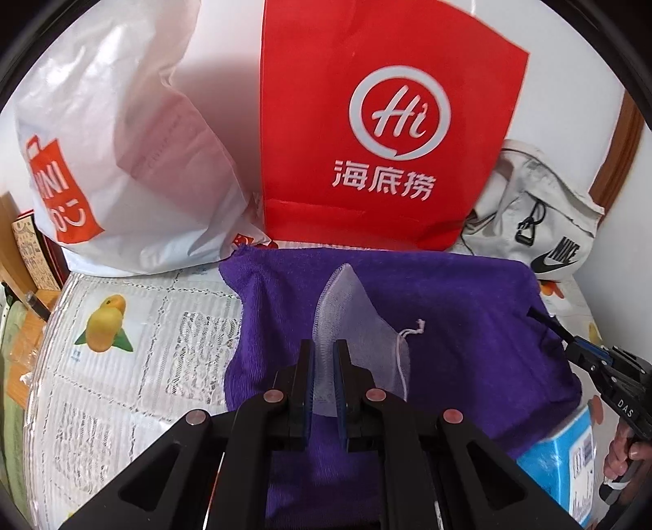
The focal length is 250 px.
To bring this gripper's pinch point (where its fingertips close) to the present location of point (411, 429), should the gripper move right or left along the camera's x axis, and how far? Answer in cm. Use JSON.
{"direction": "right", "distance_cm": 2.5}

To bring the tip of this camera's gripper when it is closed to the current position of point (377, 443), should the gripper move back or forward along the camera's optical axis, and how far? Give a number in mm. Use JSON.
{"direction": "back", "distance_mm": 67}

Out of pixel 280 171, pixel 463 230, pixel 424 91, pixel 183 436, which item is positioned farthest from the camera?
pixel 463 230

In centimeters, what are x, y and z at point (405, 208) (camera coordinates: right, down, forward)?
(8.3, -7.4, 23.2)

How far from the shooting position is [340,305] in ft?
0.462

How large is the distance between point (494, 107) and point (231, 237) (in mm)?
281

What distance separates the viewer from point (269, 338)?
0.573 ft

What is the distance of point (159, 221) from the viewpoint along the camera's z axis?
0.528 ft

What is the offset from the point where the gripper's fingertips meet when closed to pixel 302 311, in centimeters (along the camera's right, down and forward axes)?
(-1.6, -1.1, 7.9)

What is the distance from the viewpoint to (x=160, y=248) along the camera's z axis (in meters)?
0.184

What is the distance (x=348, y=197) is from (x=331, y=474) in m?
0.229

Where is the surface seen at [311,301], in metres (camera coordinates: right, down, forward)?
(-0.009, 0.016, 0.214)

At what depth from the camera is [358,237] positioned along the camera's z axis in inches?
10.31

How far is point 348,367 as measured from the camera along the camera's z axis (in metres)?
0.094

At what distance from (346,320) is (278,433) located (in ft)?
0.285

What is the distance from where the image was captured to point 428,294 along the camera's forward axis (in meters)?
0.241

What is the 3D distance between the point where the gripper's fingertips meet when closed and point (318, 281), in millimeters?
92

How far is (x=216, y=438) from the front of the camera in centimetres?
6.0

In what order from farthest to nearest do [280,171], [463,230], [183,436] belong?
[463,230], [280,171], [183,436]

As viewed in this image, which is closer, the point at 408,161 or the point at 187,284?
the point at 408,161

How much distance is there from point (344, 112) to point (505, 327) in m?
0.277

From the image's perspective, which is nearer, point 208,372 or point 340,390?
point 340,390

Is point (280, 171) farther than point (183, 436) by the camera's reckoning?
Yes

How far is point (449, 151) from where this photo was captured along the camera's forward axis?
7.08 inches

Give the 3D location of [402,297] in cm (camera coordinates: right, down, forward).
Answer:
(7.8, 1.4, 23.4)

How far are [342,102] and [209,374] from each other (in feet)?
0.772

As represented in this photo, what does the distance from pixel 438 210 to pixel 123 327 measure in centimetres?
33.4
